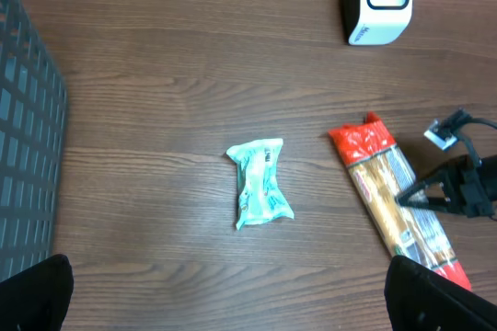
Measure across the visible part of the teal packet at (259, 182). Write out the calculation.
True size ≈ 12.1 cm
Edges: (253, 140), (265, 222)
Apparent size = √((265 − 253)² + (222 − 140)²) = 83 px
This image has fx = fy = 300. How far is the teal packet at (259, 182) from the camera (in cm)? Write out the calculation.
Distance = focal length × true size / apparent size = 300 × 12.1 / 83 = 43.7 cm
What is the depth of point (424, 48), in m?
0.54
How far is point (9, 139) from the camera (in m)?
0.27
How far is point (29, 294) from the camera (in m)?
0.08
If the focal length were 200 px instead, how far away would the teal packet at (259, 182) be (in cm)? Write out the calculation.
Distance = focal length × true size / apparent size = 200 × 12.1 / 83 = 29.2 cm
